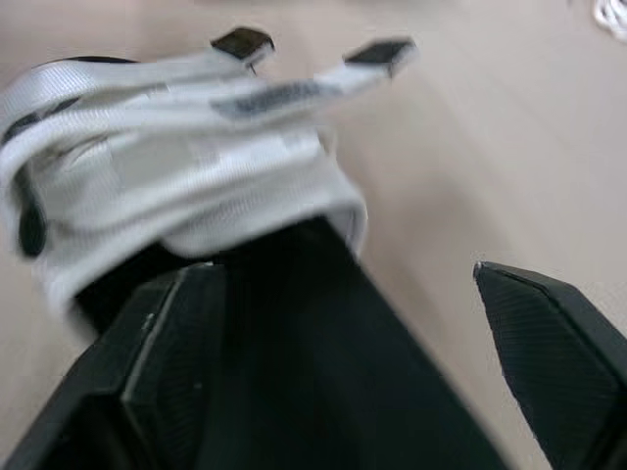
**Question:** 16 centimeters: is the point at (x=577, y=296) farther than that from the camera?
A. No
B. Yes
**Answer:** A. No

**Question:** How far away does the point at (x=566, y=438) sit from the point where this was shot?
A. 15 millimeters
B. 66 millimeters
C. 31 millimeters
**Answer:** B. 66 millimeters

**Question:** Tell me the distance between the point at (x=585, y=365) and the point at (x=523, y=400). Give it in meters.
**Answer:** 0.019 meters

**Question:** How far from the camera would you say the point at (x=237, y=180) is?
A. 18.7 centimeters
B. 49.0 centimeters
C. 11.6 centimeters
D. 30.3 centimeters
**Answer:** C. 11.6 centimeters

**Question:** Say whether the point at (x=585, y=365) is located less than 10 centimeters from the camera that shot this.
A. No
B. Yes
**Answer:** B. Yes

